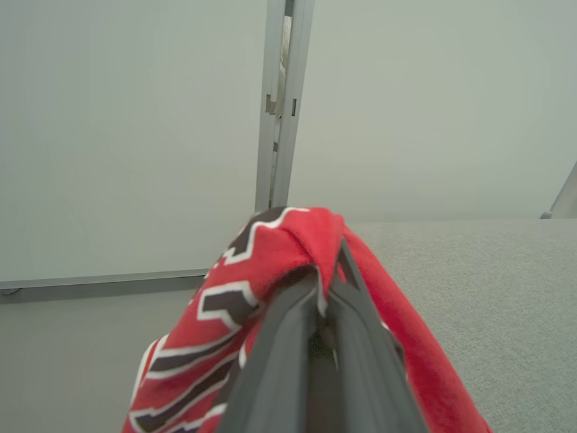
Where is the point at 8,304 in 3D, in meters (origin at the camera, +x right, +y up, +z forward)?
(-0.661, -0.207, 0.741)

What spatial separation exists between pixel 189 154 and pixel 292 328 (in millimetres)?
659

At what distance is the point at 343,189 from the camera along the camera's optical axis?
794 millimetres

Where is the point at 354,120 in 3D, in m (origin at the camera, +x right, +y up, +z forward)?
(0.152, 0.219, 0.716)

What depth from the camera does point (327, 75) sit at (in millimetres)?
662

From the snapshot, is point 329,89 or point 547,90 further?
point 547,90

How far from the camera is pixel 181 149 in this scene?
0.667 meters

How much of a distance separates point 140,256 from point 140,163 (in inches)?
8.85

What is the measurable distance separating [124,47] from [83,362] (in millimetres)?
607

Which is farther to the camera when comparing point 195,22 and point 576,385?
point 195,22

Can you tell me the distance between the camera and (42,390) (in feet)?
1.868

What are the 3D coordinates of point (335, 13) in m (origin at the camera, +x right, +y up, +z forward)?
(0.091, 0.387, 0.612)

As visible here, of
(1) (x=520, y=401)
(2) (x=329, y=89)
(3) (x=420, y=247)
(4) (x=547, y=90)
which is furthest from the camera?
(4) (x=547, y=90)

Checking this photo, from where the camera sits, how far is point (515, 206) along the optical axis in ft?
3.150

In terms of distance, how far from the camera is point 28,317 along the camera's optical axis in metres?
0.715

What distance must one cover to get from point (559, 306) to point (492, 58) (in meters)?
0.624

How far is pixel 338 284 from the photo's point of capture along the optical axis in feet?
0.267

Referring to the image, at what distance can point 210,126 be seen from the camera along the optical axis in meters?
0.661

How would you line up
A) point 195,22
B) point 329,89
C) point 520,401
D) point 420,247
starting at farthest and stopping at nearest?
1. point 329,89
2. point 195,22
3. point 420,247
4. point 520,401

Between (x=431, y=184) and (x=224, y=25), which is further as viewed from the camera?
(x=431, y=184)

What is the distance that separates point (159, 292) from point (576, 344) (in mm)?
850

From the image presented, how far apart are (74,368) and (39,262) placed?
0.247 meters

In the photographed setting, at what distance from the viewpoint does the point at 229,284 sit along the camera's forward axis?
0.290 ft
